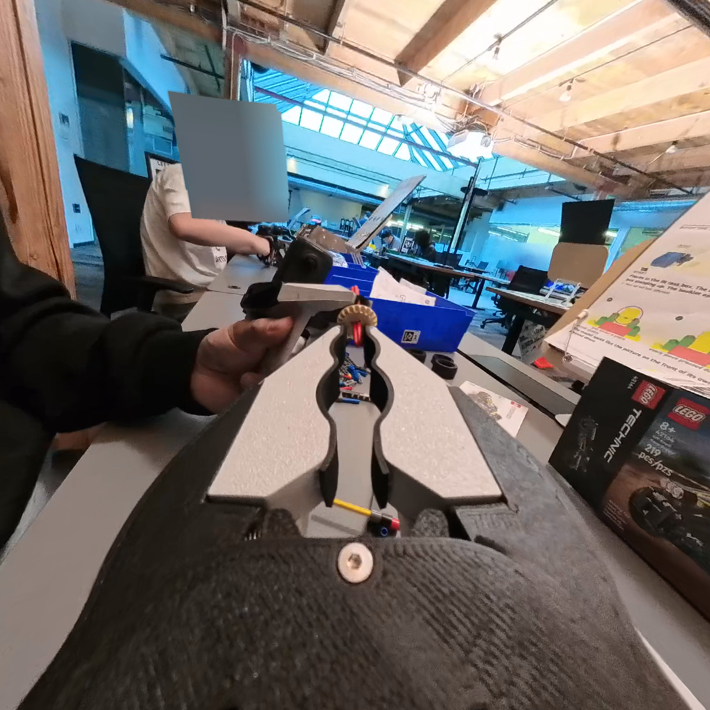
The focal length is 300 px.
Comparing pixel 59,94 and the grey table at 96,519, the more distant object is pixel 59,94.
Comparing the white shirt at 169,238 and the tan bevel gear at 351,315, the more distant object is the white shirt.
Comparing pixel 13,104 and pixel 3,558, the more distant object is pixel 13,104.
Comparing pixel 688,620 and pixel 588,34, the more distant object is pixel 588,34.
Comparing pixel 30,641 and pixel 29,36, the more distant object is pixel 29,36.
The segment joining pixel 29,36 and the grey table at 96,519 has a length of 35.9 in.
The 3D distance between the white shirt at 169,238 and the tan bevel gear at 351,315 comes to 52.2 in.
